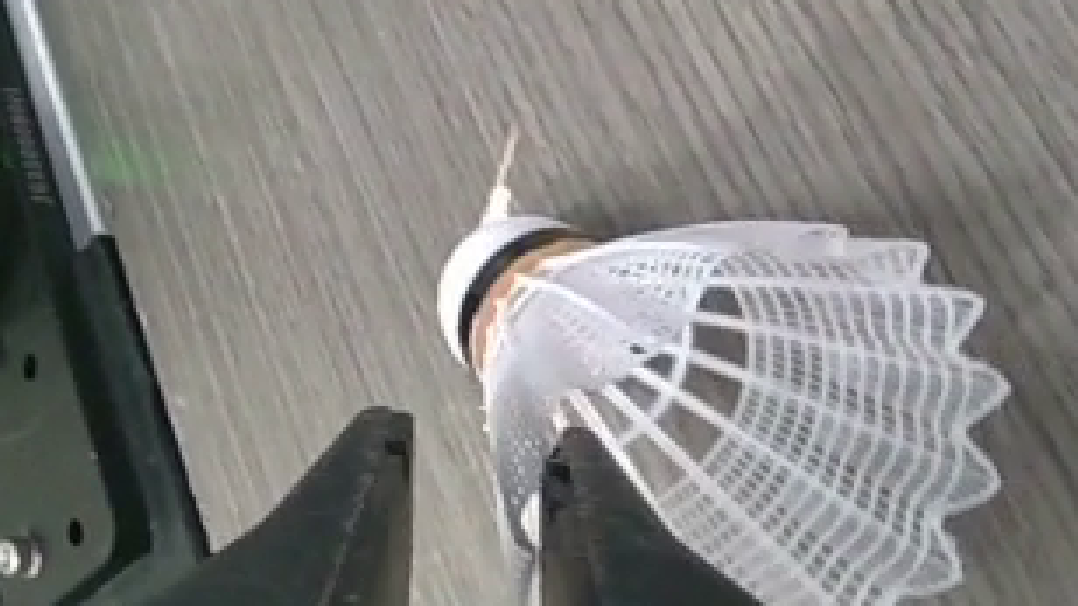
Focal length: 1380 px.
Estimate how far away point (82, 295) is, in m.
0.305
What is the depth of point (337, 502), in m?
0.114
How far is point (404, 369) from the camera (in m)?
0.239
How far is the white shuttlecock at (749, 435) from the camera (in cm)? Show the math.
Physical size ~ 6.0 cm
Opposite edges: (489, 416), (981, 453)
Size in the image = sqrt((981 - 489)**2 + (453 - 416)**2) = 493 px
Distance = focal length * physical size / size in the image = 1380 * 6.0 / 493 = 16.8 cm
